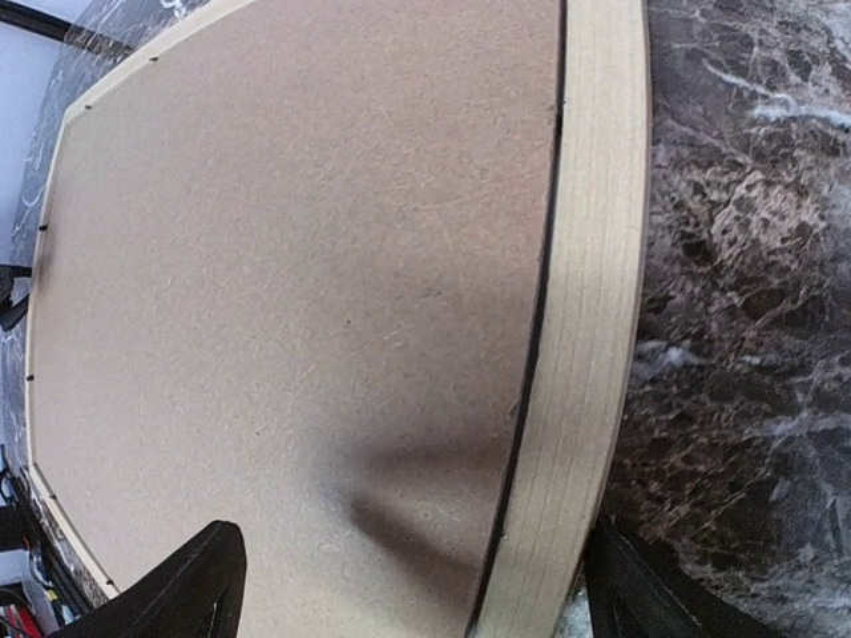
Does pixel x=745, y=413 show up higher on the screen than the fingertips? Yes
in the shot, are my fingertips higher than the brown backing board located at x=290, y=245 No
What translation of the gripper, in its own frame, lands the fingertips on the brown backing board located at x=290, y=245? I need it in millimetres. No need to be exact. Left 41 mm, up 47 mm, forward 78 mm
